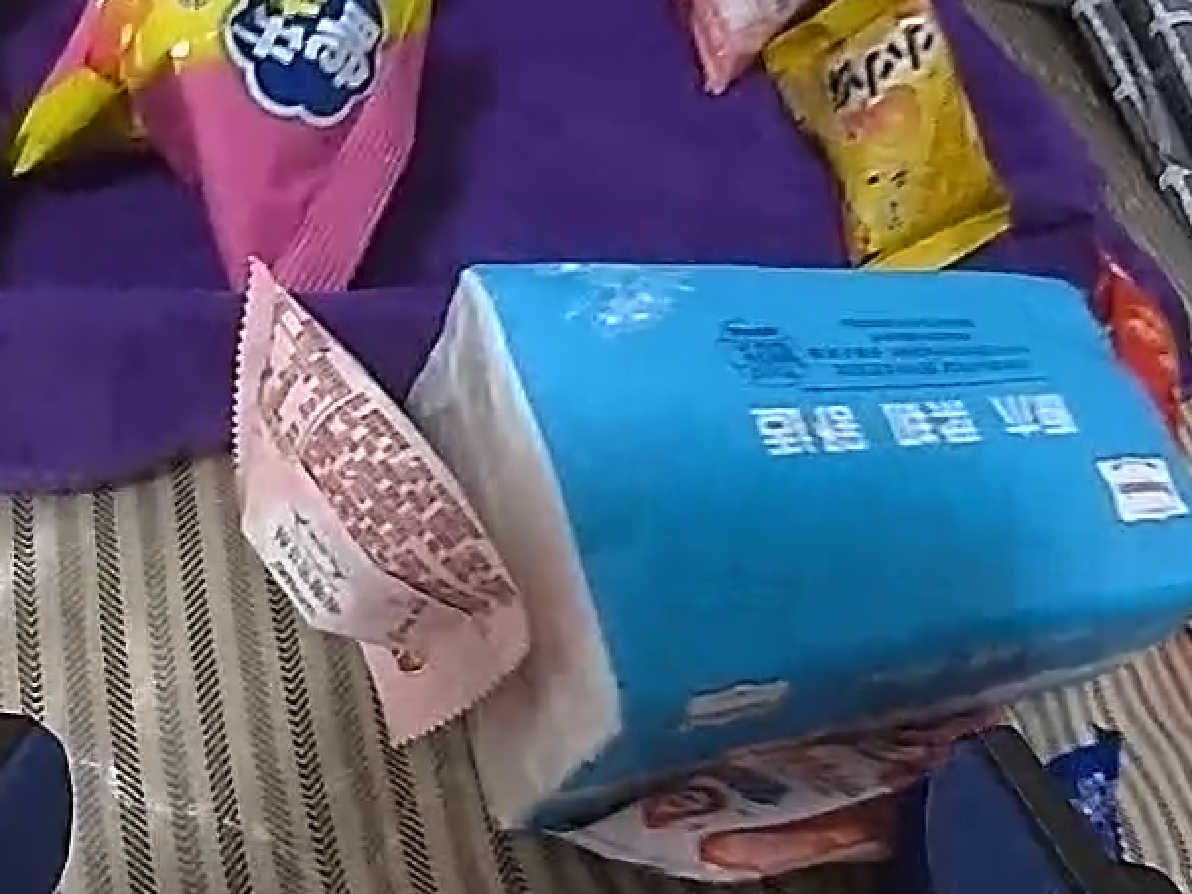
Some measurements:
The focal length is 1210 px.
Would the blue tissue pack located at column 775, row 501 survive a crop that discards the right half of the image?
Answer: no
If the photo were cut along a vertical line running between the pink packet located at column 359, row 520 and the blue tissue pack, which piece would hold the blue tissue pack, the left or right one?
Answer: right
